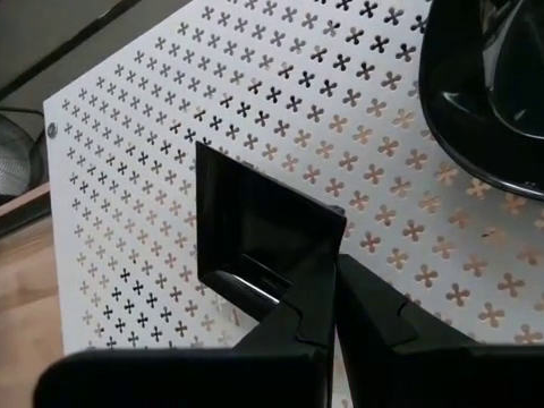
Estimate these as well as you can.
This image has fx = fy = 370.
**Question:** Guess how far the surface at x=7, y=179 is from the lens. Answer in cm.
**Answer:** about 184.8 centimeters

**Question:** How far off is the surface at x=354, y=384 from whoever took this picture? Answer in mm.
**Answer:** about 80 millimeters

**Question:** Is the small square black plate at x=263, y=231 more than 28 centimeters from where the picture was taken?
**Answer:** no

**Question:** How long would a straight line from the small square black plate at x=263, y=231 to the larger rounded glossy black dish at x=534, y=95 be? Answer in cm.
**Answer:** about 10.2 centimeters

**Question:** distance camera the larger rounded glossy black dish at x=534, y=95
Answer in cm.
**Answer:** about 10.0 centimeters

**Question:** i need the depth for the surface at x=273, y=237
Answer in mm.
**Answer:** about 145 millimeters

